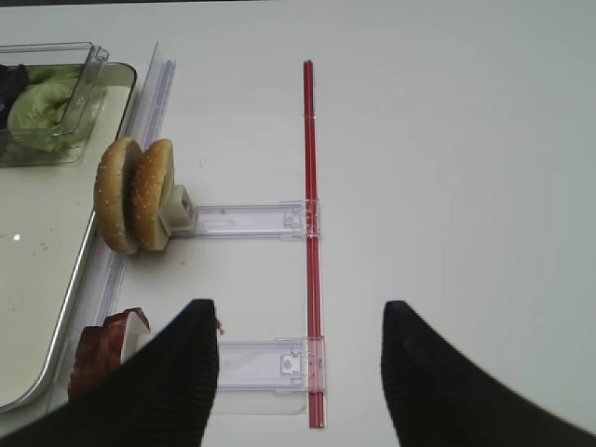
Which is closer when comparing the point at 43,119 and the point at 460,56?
the point at 43,119

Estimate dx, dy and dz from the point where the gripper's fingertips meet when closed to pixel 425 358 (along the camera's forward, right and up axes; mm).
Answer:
(-32, 24, 5)

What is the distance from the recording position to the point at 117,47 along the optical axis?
56.3 centimetres

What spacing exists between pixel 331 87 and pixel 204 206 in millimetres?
207

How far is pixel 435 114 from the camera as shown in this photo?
483 mm

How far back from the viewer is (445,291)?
365 mm

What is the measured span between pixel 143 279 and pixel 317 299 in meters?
0.14

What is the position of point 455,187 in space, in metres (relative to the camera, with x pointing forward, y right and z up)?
(0.425, 0.145, 0.020)

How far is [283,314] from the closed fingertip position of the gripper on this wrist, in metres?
0.24

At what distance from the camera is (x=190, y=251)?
1.282 ft

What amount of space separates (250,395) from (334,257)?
0.417 ft

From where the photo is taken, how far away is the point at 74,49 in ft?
1.64

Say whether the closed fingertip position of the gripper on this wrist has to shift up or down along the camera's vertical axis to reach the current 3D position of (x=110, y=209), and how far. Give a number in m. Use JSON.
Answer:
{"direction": "up", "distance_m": 0.033}

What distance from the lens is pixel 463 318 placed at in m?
0.35

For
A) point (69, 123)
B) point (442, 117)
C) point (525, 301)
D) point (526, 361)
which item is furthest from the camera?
point (442, 117)

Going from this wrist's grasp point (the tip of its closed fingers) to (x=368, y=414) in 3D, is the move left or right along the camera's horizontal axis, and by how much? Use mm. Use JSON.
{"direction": "right", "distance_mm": 46}

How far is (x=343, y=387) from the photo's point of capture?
323mm

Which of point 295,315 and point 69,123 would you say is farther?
point 69,123

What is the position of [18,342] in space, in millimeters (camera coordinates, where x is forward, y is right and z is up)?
(345, -213, -100)

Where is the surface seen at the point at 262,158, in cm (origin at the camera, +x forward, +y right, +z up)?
(45.1, -3.8, 5.0)

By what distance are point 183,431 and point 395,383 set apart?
0.05 meters

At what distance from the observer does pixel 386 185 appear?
0.43 metres

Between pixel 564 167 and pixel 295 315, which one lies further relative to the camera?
pixel 564 167

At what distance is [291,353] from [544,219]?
250 millimetres

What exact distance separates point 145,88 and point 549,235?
1.427 feet

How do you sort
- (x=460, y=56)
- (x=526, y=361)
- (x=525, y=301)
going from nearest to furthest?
(x=526, y=361), (x=525, y=301), (x=460, y=56)

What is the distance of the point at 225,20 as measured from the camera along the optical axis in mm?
593
